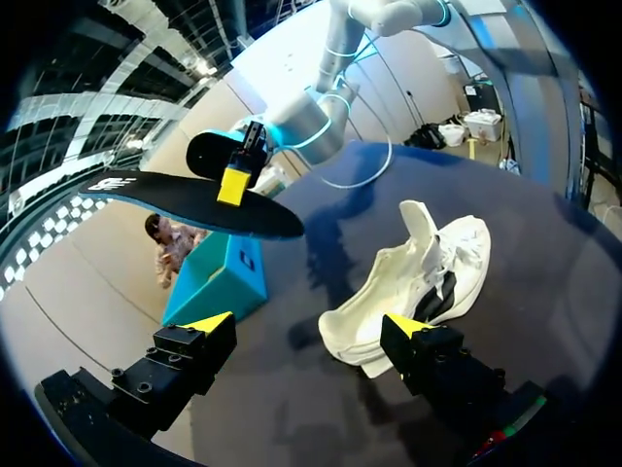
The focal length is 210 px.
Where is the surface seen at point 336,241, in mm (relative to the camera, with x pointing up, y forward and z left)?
(-8, 495, -67)

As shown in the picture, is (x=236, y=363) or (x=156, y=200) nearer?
(x=156, y=200)

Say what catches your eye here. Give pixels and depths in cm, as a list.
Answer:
- insole [184,200]: 14.3 cm
- shoe [417,281]: 18.2 cm

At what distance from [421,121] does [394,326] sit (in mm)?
2761

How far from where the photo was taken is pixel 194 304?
1.394 ft

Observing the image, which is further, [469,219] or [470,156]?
[470,156]

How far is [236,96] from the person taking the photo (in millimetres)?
1711

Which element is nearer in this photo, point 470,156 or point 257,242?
point 257,242

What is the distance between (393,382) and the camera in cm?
20.6

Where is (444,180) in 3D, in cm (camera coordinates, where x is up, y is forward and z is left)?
(14.0, 40.5, -32.8)

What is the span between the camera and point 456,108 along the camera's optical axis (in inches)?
72.06

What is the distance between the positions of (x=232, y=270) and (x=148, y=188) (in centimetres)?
31.1

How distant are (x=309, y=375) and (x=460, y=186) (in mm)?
488

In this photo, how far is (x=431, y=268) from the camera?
0.592 ft

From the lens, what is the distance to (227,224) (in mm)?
146

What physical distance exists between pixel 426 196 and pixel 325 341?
389mm

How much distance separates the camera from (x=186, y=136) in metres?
1.886

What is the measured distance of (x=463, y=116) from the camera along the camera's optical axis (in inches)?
69.18
